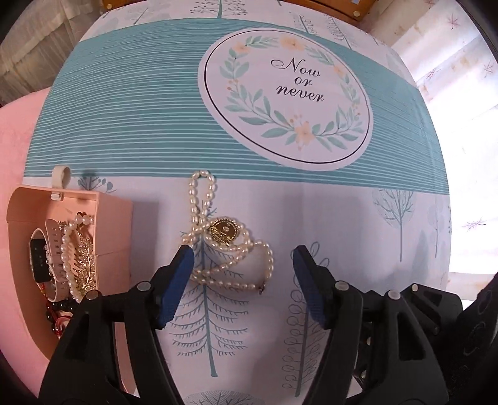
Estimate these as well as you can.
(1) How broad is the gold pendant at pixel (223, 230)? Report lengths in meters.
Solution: 0.020 m
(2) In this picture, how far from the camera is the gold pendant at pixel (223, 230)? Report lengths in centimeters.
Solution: 14.0 cm
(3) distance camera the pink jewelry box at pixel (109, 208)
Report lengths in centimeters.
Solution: 9.6 cm
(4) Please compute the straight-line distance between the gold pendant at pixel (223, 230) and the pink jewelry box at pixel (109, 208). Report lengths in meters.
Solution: 0.082 m
